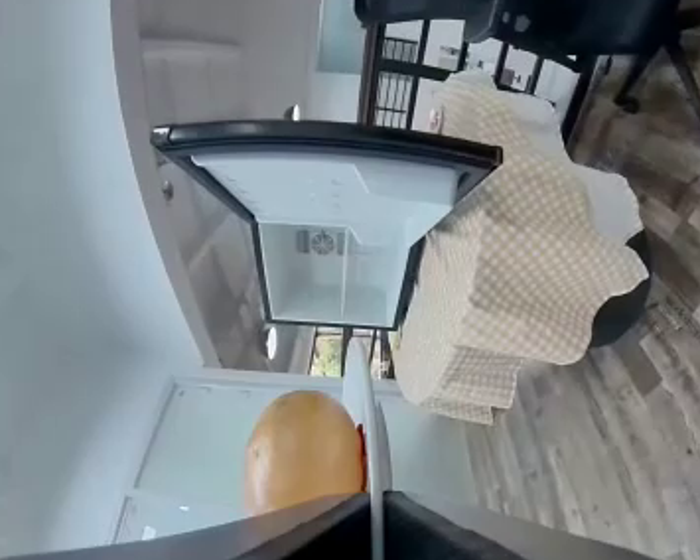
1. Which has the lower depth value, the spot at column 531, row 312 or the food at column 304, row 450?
The food at column 304, row 450, it seems.
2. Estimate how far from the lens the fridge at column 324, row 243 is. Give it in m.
Approximately 1.091 metres.
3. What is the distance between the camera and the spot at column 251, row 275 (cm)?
About 464.8 centimetres.
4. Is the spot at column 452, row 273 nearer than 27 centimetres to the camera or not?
No.
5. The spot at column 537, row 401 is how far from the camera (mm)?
Its depth is about 1243 millimetres.
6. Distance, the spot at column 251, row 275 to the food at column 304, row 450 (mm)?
roughly 4780 millimetres
